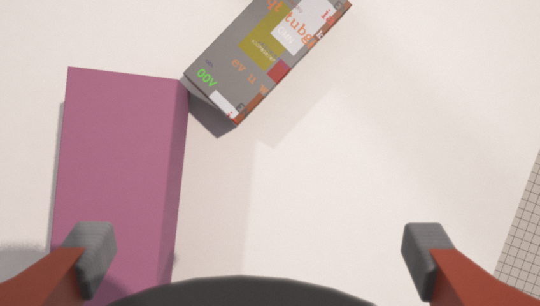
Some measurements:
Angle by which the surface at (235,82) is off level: 0°
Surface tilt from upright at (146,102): 90°
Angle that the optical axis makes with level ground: 85°
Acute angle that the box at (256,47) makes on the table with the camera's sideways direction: 46°
